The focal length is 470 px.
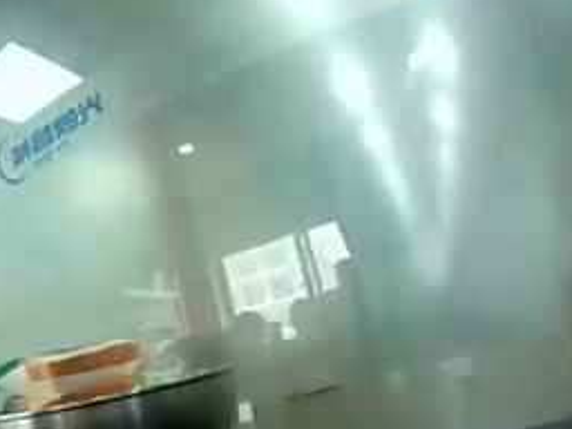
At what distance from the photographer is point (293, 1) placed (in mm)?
565

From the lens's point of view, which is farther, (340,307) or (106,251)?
(106,251)

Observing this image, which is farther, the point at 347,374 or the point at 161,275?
the point at 161,275

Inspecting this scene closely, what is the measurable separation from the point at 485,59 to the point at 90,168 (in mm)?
526

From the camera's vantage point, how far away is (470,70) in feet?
1.596

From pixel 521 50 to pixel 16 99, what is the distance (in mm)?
751

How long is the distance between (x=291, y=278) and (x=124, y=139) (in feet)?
0.968

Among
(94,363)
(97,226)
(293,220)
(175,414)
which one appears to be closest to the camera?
(175,414)

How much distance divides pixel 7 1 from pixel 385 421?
38.21 inches

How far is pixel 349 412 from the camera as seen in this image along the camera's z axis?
46.3cm

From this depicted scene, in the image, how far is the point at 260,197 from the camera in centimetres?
53.4

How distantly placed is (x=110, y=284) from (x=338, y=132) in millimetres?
341

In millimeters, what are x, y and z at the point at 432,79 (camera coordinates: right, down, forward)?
(167, -153, 498)

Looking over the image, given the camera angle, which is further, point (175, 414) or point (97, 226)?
point (97, 226)

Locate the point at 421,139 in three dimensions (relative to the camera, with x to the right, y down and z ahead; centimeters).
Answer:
(14.6, -8.3, 49.1)

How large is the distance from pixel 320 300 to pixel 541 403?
0.862ft

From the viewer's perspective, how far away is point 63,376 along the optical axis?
13.33 inches

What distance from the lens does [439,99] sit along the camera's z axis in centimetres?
49.2

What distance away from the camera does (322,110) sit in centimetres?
53.0

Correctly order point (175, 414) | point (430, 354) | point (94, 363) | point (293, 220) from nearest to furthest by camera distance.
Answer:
point (175, 414)
point (94, 363)
point (430, 354)
point (293, 220)

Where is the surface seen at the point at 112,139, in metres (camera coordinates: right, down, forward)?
(-0.229, -0.108, 0.614)

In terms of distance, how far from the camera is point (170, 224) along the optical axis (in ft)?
1.845

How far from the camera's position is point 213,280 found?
0.534m
